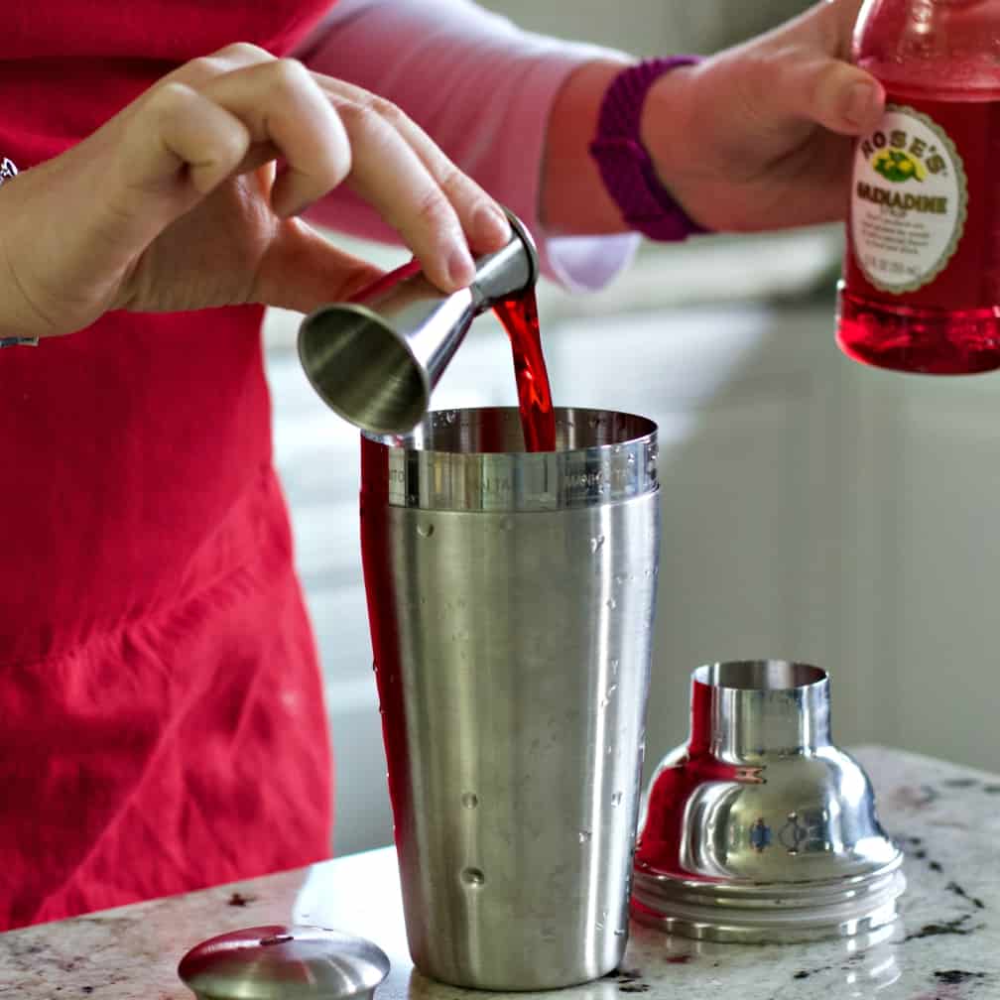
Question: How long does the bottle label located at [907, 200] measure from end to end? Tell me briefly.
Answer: Roughly 5.9 centimetres.

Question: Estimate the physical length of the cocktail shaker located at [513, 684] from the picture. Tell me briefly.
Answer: It's about 15.8 centimetres long.

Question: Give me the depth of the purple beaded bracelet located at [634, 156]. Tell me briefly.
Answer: It's roughly 105.9 centimetres from the lens.

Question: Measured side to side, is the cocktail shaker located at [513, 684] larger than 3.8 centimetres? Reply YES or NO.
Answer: YES

